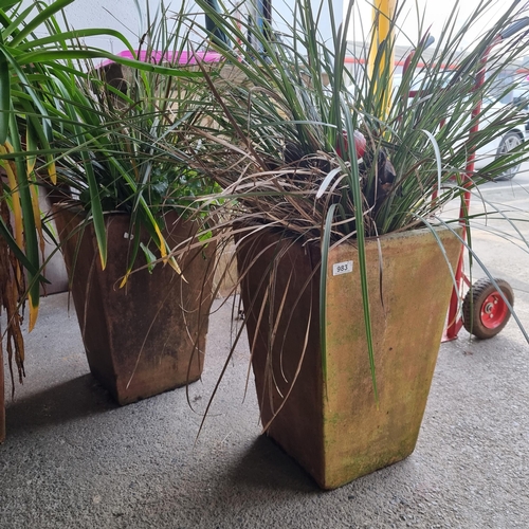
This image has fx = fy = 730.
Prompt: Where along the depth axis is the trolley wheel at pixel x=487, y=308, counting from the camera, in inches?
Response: 100.6

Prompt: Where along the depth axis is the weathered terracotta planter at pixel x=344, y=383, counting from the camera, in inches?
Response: 69.0

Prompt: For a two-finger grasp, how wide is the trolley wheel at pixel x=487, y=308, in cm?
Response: 21.3

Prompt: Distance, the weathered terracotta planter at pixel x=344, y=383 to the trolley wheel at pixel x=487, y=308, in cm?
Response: 100.4

